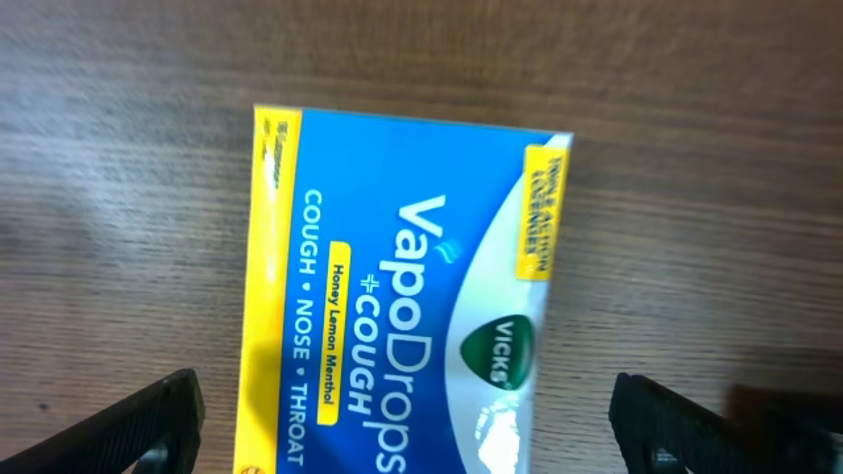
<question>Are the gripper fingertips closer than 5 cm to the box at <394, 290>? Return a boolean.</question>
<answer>True</answer>
